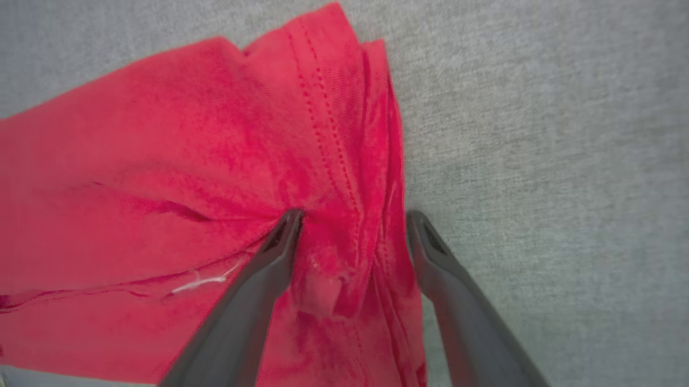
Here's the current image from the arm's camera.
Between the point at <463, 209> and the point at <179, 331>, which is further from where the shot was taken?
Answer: The point at <179, 331> is the more distant one.
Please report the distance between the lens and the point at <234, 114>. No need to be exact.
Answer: 4 inches from the camera.
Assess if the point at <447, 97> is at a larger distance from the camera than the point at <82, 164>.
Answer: no
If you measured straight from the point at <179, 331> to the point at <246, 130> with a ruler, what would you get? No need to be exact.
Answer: 4 inches or so.
